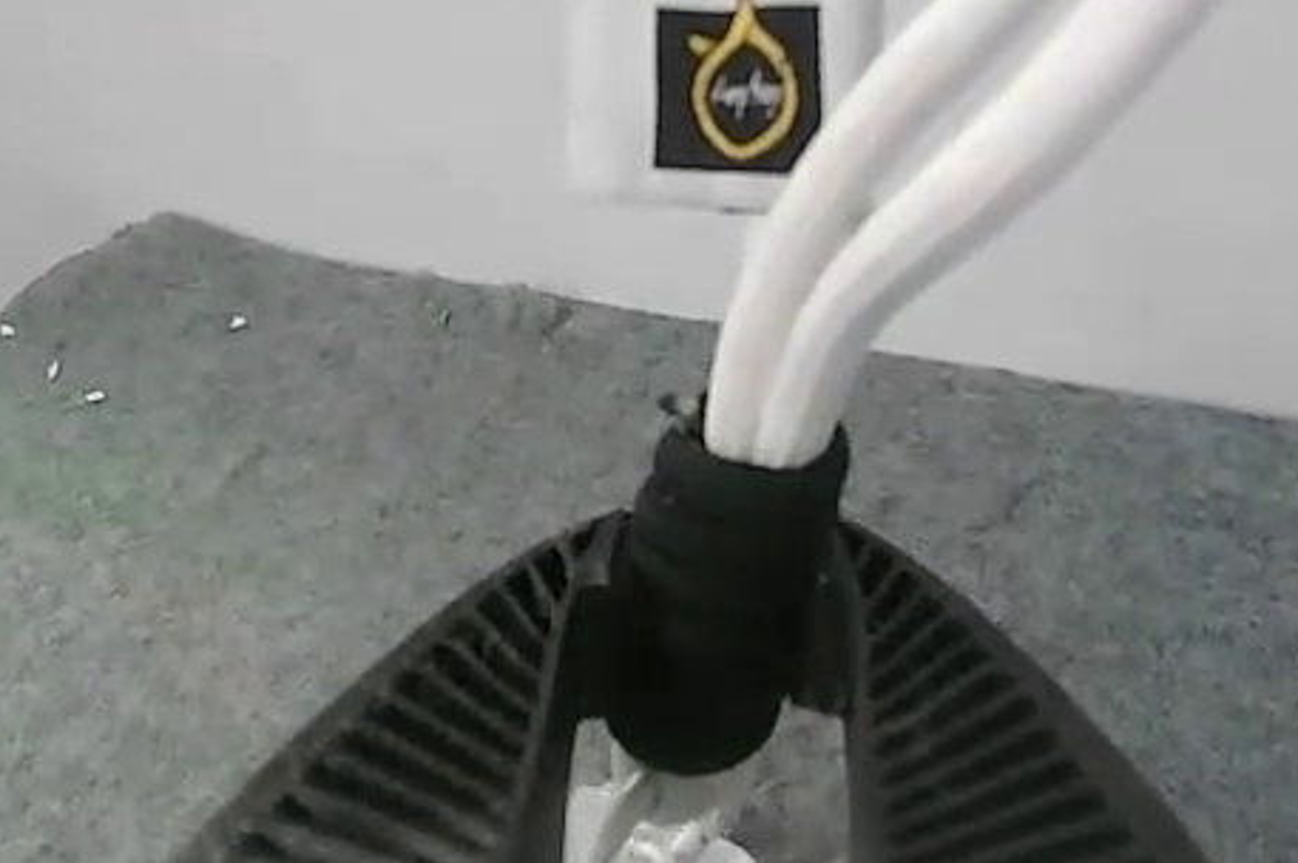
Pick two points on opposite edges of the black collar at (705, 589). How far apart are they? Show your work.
Actual size ≈ 1.9 cm
Endpoints: (613, 568), (810, 614)
Size in pixels = √((810 − 613)² + (614 − 568)²) = 202 px
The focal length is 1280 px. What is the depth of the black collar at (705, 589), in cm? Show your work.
Distance = focal length × actual size / size in pixels = 1280 × 1.9 / 202 = 12.0 cm
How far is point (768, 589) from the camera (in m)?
0.118
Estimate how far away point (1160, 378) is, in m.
0.467
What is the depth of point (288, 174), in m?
0.614
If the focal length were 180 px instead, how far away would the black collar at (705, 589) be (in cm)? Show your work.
Distance = focal length × actual size / size in pixels = 180 × 1.9 / 202 = 1.7 cm
